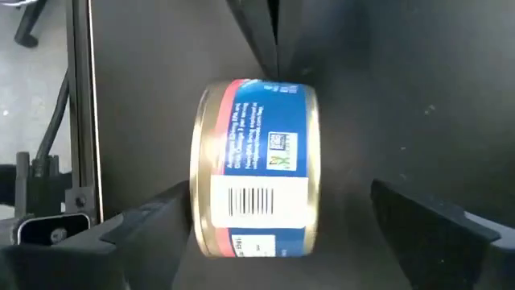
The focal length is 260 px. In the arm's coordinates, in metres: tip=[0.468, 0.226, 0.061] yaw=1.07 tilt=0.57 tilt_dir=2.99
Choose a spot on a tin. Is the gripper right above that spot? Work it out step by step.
Tin: pixel (257, 164)
Spot straight below the gripper: (286, 190)
Offset right in the picture ≈ -0.007 m
Offset up in the picture ≈ 0.008 m
Picture right, in the arm's axes = (cos(yaw), sin(yaw)) = (cos(1.07), sin(1.07)) = (0.480, 0.877)
Picture up, in the arm's axes = (-sin(yaw), cos(yaw)) = (-0.877, 0.480)
Move = offset right × picture right + offset up × picture up = -0.007 × (0.480, 0.877) + 0.008 × (-0.877, 0.480) = (-0.010, -0.002) m
Target = tip + move = (0.468, 0.226) + (-0.010, -0.002) = (0.458, 0.224) m
Length of the move = √((-0.010)² + (-0.002)²) = 0.010 m
Lined up (within 0.02 m)? 0.010 < 0.02, so yes
